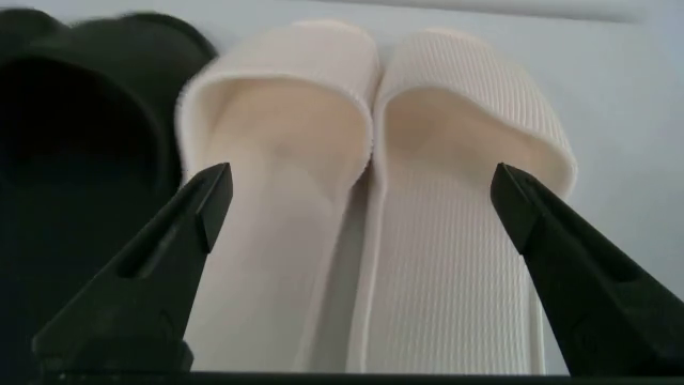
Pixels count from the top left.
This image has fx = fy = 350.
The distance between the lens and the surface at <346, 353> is 18.3 centimeters.
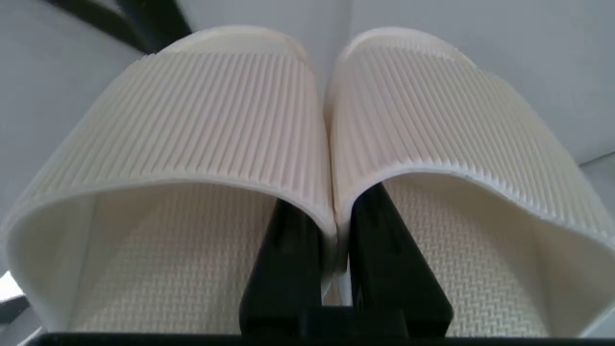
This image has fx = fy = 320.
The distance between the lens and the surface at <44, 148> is 68.8 centimeters.
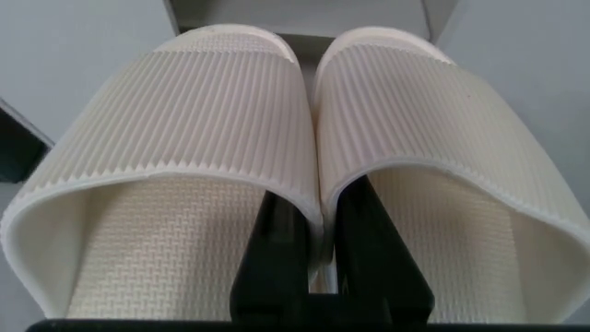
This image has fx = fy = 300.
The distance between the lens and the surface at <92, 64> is 25.2 centimeters.
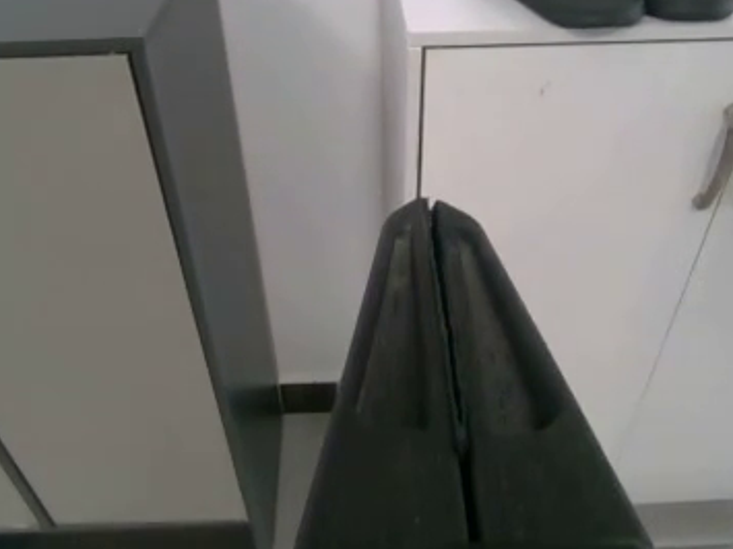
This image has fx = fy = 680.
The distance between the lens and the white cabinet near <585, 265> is 58.9 centimeters.
